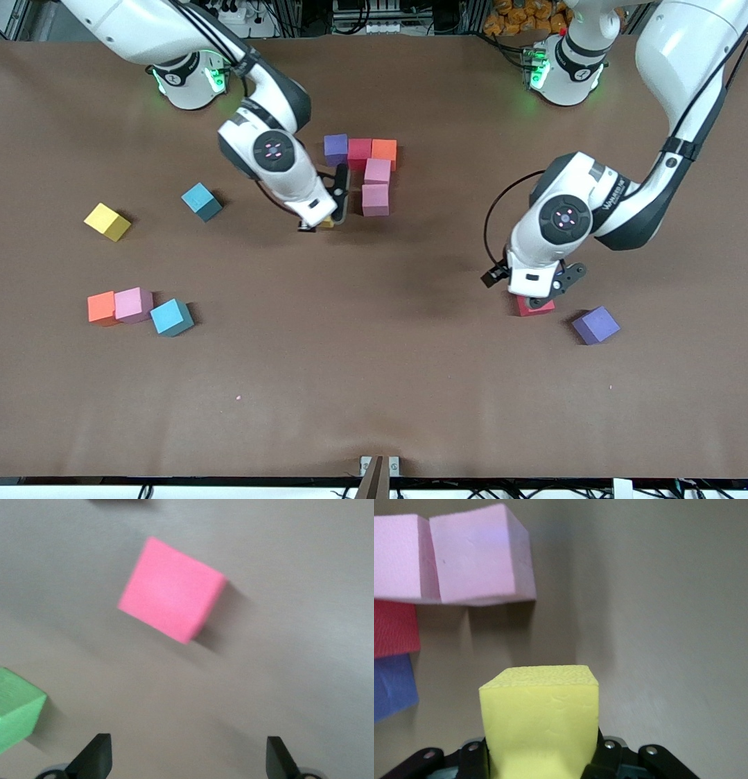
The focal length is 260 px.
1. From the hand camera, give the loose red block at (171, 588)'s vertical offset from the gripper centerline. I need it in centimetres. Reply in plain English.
In gripper coordinates, the vertical delta from the gripper's pointing axis to the loose red block at (171, 588) is 10.4 cm up.
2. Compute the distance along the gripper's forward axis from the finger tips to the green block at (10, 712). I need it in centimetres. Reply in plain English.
The forward offset of the green block at (10, 712) from the gripper's fingertips along the gripper's pointing direction is 8.8 cm.
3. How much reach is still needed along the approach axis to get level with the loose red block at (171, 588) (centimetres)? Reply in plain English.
The axial distance from the jaws to the loose red block at (171, 588) is 3.9 cm.
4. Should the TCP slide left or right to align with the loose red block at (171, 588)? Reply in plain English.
Horizontally, the loose red block at (171, 588) is offset from the gripper to the left.
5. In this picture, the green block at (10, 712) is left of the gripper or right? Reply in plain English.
The green block at (10, 712) is positioned to the gripper's left.
